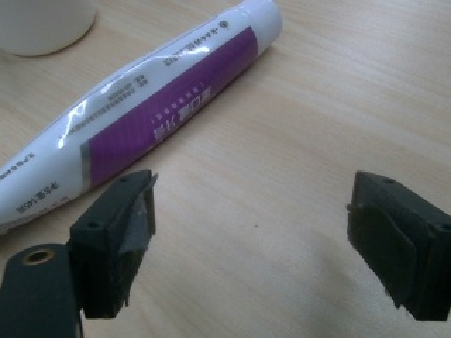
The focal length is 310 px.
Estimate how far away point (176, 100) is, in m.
0.143
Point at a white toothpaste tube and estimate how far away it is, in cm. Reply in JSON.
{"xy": [123, 117], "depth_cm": 13.2}
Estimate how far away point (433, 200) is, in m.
0.128
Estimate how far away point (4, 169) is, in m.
0.115
